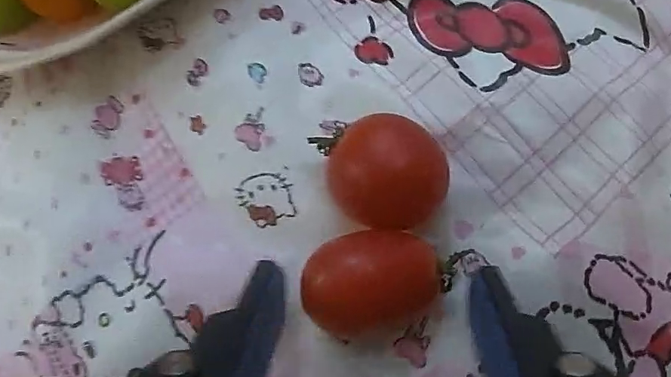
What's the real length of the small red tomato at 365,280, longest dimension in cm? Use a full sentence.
At full length, the small red tomato at 365,280 measures close to 3.5 cm.
